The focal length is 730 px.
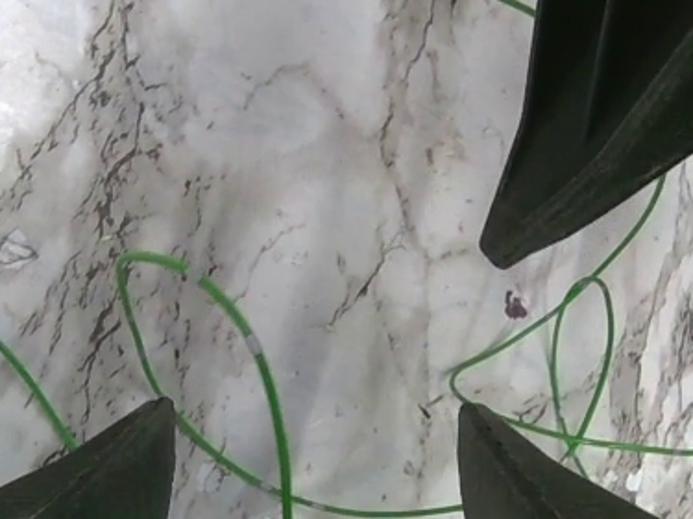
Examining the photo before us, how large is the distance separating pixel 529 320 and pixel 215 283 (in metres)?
0.101

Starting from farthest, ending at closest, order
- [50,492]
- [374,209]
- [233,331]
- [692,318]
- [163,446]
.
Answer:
1. [692,318]
2. [374,209]
3. [233,331]
4. [163,446]
5. [50,492]

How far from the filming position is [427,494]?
0.656 feet

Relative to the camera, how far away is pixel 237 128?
0.189 m

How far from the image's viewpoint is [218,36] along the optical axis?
190 mm

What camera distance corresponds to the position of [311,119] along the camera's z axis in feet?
0.653

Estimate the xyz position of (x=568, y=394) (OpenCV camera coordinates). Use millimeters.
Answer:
(71, 43, 229)

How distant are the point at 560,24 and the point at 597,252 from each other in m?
0.121

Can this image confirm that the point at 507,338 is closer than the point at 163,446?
No

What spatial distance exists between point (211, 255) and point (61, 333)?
4.0 centimetres

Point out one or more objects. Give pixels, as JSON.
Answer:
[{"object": "hair-thin green cable", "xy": [283, 468]}]

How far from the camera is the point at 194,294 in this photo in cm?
17.8

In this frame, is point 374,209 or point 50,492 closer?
point 50,492

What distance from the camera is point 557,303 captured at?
9.10 inches

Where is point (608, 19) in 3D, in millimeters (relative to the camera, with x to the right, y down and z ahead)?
(42, -38, 119)

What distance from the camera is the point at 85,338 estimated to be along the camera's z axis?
16.4 cm

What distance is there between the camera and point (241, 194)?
0.187 metres

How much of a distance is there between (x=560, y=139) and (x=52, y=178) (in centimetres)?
11.0
